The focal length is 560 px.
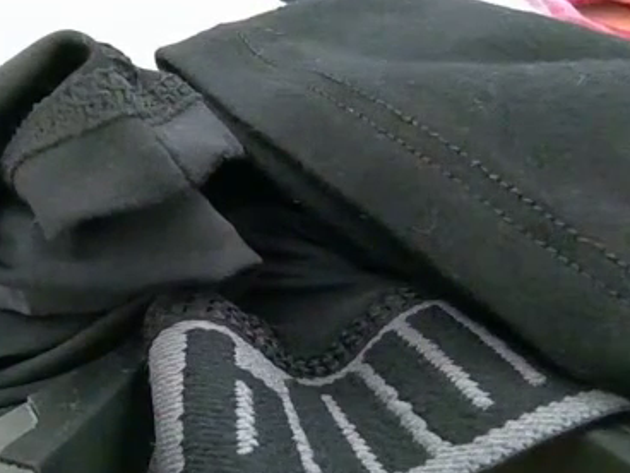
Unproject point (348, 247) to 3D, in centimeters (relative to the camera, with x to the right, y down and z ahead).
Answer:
(0.5, 0.2, 9.5)

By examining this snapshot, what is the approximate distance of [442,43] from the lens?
10.9 cm

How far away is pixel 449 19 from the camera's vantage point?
11.4cm

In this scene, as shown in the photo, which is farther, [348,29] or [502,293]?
[348,29]

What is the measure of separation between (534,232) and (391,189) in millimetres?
21

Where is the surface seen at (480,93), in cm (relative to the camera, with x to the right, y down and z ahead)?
(2.6, -2.3, 9.2)

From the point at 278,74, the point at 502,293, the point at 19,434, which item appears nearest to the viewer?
the point at 19,434

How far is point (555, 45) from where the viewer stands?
10.8cm

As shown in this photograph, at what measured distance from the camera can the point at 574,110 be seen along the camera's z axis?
89 mm

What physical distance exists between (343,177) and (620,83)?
0.045 metres

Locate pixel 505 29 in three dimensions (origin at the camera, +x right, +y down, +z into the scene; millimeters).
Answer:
(36, -39, 111)

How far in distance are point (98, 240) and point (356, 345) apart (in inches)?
1.77

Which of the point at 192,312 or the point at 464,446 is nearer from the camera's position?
the point at 464,446

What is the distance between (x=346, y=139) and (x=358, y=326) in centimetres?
3.0

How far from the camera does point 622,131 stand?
88 millimetres

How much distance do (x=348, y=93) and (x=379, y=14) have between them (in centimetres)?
3.1

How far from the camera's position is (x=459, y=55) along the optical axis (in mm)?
107

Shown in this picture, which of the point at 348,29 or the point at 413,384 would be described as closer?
the point at 413,384

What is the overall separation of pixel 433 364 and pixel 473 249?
0.018 metres

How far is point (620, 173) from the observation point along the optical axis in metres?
0.085

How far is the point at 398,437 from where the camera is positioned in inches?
2.84

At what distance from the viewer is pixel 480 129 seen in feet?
0.292

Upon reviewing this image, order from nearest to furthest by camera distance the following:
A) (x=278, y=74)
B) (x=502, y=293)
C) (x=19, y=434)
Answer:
(x=19, y=434) < (x=502, y=293) < (x=278, y=74)
